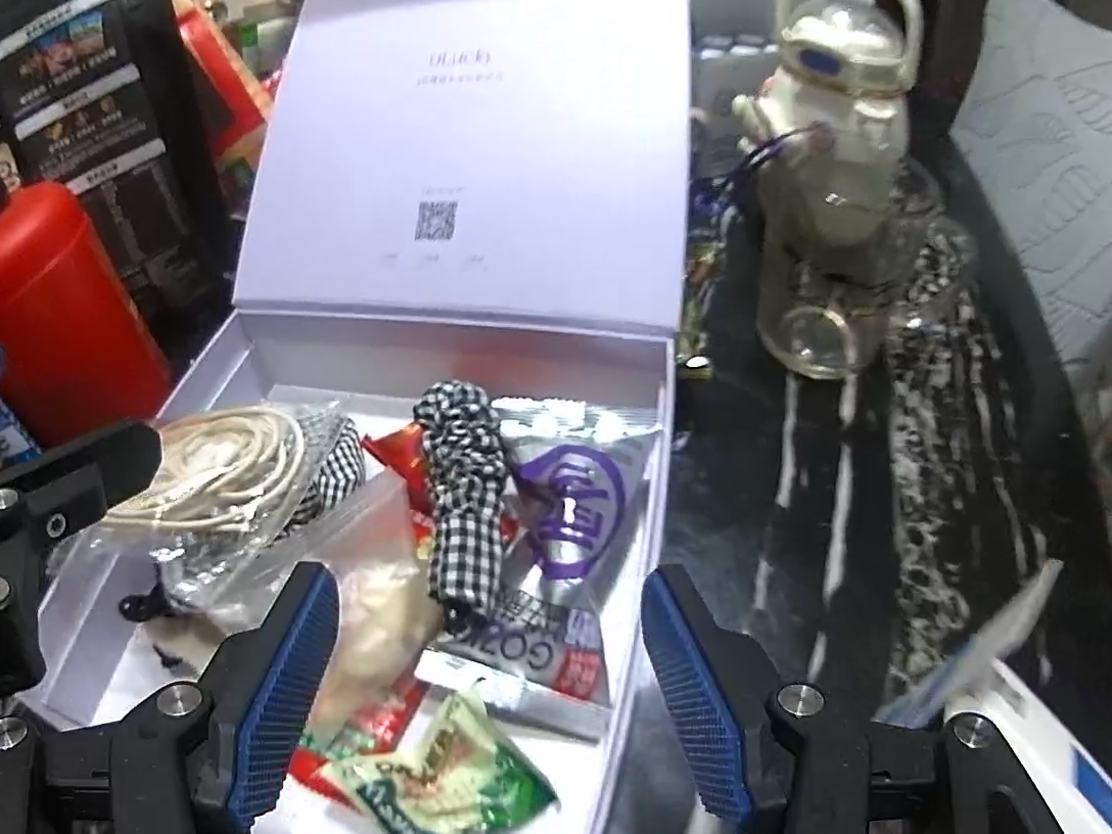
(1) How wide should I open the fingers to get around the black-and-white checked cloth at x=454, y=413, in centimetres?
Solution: 2.6 centimetres wide.
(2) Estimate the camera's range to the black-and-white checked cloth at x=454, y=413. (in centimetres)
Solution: Maybe 24.1 centimetres.
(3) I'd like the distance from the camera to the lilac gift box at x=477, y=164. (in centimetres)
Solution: Roughly 27.7 centimetres from the viewpoint.
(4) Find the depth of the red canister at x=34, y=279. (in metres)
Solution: Looks like 0.241 metres.
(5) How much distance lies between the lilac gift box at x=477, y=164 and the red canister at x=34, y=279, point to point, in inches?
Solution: It's about 8.8 inches.
